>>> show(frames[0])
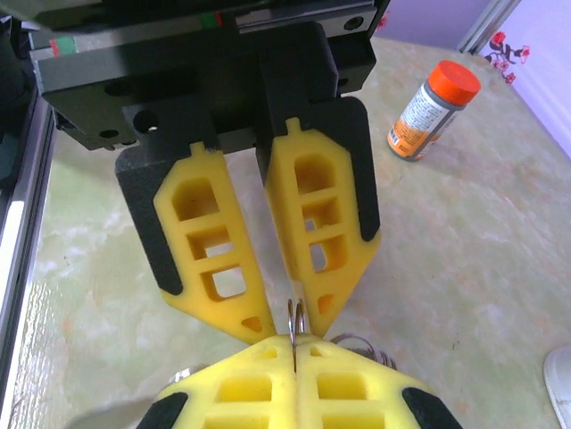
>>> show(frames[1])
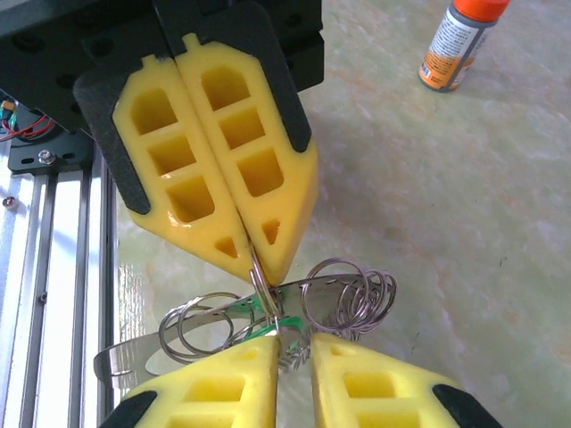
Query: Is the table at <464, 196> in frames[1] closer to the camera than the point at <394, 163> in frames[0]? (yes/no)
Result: yes
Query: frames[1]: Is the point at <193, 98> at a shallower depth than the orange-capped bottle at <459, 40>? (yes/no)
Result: yes
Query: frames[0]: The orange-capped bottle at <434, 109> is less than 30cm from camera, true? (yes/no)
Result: no
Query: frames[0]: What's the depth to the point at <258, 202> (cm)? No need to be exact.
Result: 33
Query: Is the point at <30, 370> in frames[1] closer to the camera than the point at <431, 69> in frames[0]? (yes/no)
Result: yes
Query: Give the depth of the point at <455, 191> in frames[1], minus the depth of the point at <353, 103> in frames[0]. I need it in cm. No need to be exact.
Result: 26
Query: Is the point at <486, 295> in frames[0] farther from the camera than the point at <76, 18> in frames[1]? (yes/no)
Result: yes
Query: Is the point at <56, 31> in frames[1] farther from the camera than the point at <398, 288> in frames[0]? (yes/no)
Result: no
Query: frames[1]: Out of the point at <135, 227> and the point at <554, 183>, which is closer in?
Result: point at <135, 227>
